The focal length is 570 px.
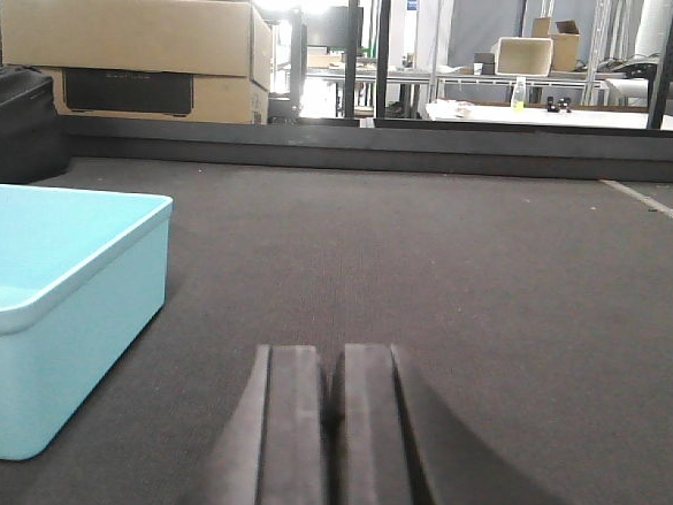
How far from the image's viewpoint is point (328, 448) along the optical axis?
3.41 inches

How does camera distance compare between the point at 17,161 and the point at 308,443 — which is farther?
the point at 17,161

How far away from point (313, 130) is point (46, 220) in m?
0.634

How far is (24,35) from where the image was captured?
1.072 m

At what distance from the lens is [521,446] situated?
34.7cm

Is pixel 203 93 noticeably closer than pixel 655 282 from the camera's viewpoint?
No

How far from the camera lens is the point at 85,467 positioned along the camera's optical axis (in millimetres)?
318

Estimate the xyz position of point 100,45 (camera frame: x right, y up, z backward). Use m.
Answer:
(-0.443, 0.390, -1.070)

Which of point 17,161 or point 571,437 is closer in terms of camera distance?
point 571,437

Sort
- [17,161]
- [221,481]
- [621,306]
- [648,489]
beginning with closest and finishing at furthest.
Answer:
[221,481] < [648,489] < [621,306] < [17,161]

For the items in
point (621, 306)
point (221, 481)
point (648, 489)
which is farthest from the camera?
point (621, 306)

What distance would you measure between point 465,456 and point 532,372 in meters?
0.368

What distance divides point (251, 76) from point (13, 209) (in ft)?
2.213

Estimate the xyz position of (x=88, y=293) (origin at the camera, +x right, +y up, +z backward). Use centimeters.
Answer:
(-15.3, -2.5, -35.7)

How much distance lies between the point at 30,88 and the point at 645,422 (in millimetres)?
978

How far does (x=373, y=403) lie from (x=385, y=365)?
0.011 meters

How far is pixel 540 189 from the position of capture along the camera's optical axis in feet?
3.122

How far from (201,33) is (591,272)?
2.625 ft

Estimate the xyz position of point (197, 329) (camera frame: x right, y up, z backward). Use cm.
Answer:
(-11.2, -6.2, -46.7)

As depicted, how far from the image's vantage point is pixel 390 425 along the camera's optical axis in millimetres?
91

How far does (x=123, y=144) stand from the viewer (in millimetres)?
1123

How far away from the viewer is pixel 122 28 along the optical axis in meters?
1.058

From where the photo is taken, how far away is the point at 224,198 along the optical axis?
86.3cm
